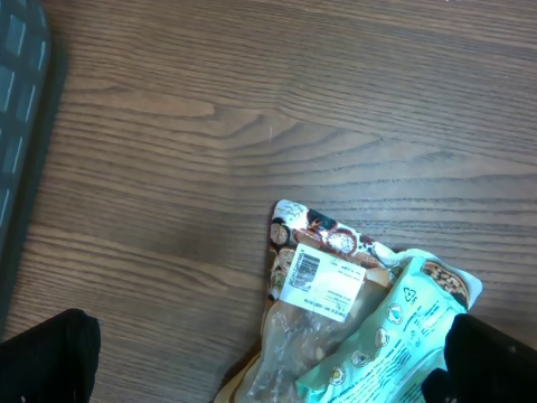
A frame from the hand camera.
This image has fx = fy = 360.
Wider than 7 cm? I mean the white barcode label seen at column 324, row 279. No.
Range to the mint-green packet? I'd estimate 22 cm.
